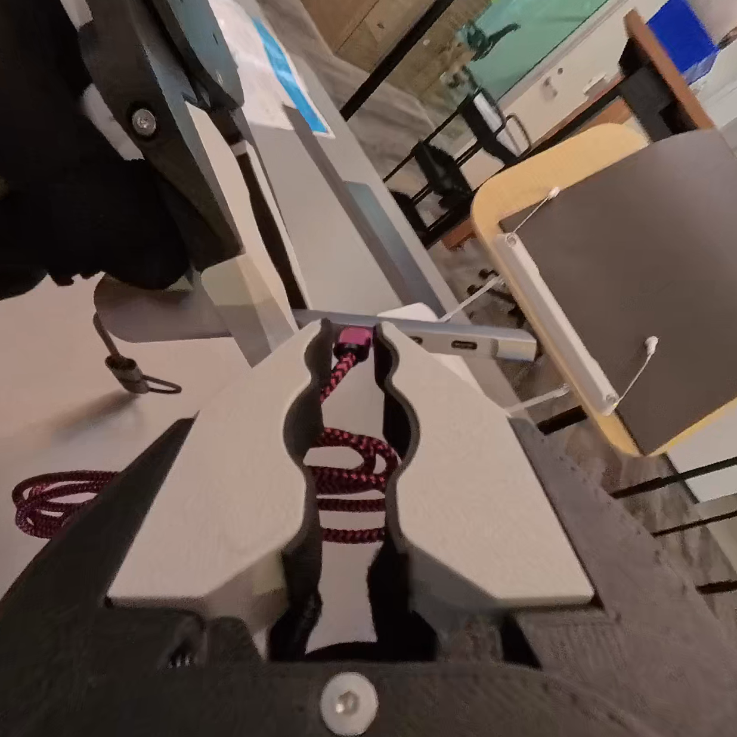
The distance from the surface at <302, 564> to the surface at <5, 636> is 3.7 centimeters.
Between the surface at <302, 564> and the surface at <38, 241>, the greater distance from the camera belongs to the surface at <38, 241>.
The estimated depth of the surface at <619, 36> from the camera is 347.1 centimeters.
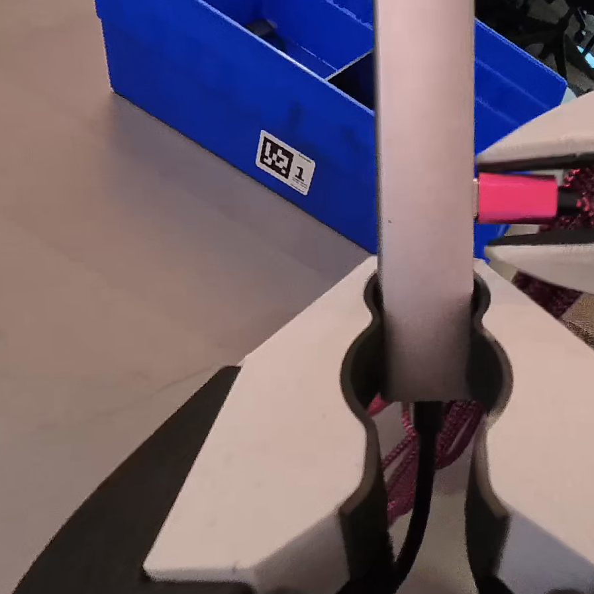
The distance from the surface at <153, 289> to the surface at <436, 198> is 23.9 centimeters.
Between the surface at <436, 198> and the surface at <298, 412>, the greater distance from the camera belongs to the surface at <436, 198>.
The estimated depth of the surface at <378, 63> from the camera is 11.0 centimeters.
